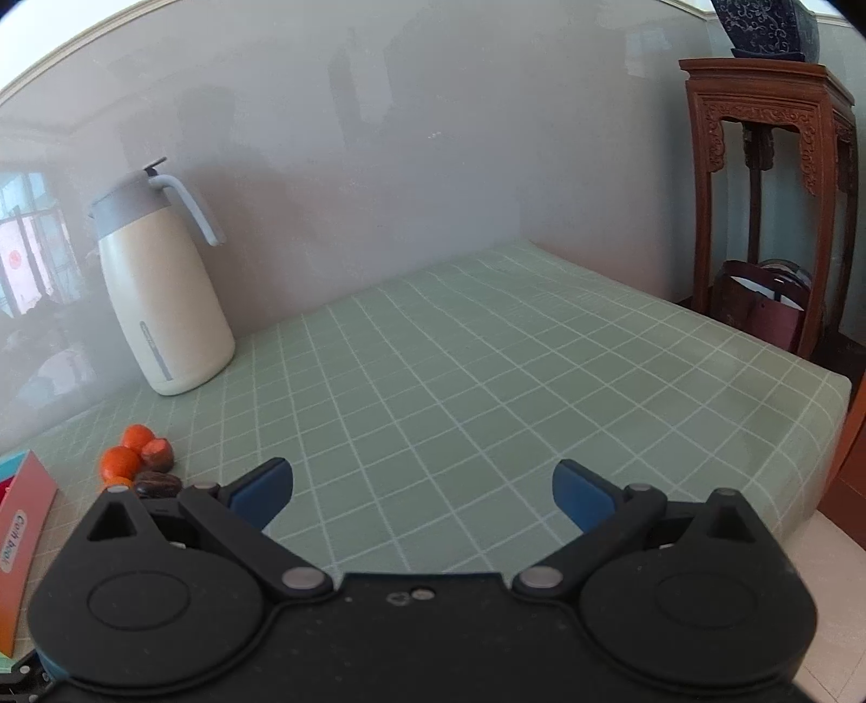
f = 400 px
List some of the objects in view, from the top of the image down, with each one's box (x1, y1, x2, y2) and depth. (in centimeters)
- white thermos jug: [90, 157, 235, 395], 37.1 cm
- reddish brown fruit: [141, 438, 174, 473], 28.1 cm

